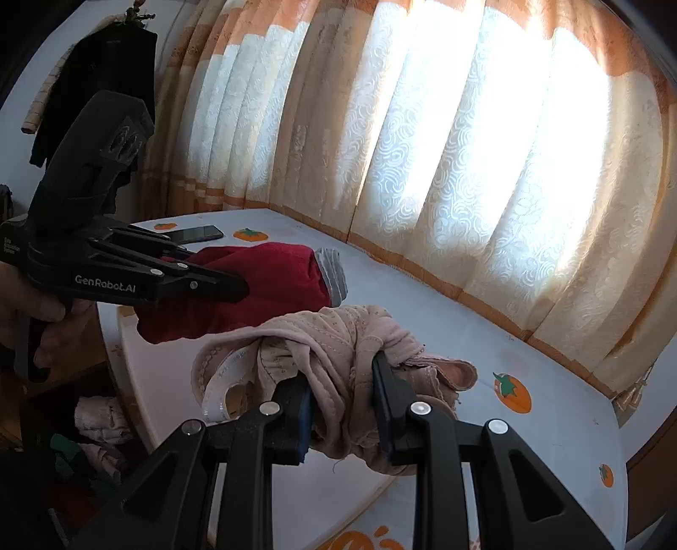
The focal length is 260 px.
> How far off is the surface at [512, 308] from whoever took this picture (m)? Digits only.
0.440
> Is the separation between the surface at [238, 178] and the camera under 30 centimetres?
no
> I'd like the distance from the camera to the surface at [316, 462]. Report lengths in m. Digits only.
0.172
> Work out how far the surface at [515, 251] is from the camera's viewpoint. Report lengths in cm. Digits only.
40.4
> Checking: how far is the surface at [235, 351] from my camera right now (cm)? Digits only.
9.9
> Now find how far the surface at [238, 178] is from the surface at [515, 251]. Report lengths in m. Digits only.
0.822
